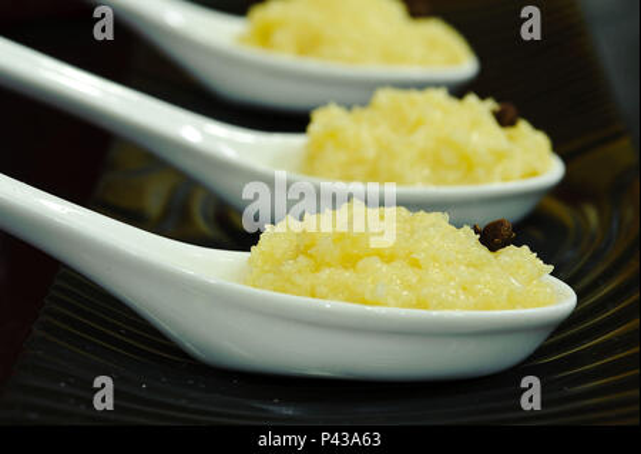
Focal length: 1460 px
I need the length of the grainy yellow food near (400, 265).
0.061 meters

Need depth of the grainy yellow food near (400, 265) from the camera.
0.295 meters

